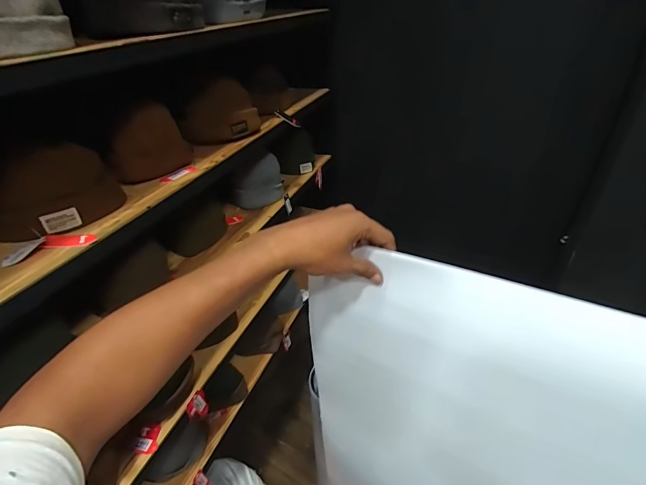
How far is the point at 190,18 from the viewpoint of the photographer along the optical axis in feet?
1.971

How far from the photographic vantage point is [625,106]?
3.084 feet

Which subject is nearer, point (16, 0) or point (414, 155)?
point (16, 0)

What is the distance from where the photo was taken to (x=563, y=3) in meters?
0.997

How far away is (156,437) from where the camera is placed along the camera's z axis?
2.432 ft

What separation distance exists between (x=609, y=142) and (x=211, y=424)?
1.288m

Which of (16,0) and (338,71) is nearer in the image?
(16,0)

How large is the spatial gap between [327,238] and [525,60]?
1061 mm

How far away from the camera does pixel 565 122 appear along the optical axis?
1070 mm

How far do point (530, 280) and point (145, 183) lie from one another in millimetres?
1169

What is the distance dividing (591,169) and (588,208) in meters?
0.110

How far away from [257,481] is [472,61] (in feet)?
4.841

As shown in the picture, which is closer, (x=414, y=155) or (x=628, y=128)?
(x=628, y=128)

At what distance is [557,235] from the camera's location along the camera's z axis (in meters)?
1.154

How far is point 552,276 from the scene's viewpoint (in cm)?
116.7

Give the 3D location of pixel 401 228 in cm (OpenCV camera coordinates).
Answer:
(26.9, -4.7, 127.0)

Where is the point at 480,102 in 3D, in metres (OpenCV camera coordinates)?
(0.491, -0.435, 1.154)

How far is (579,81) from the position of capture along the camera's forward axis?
1.023 metres

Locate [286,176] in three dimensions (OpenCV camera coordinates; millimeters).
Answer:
(-110, -198, 1110)

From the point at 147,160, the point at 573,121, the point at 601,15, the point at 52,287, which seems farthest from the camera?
the point at 573,121

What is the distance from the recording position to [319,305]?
1.686 feet

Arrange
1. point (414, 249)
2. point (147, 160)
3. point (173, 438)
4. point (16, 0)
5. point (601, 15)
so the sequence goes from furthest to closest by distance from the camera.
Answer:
point (414, 249), point (601, 15), point (173, 438), point (147, 160), point (16, 0)

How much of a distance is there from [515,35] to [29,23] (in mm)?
1147
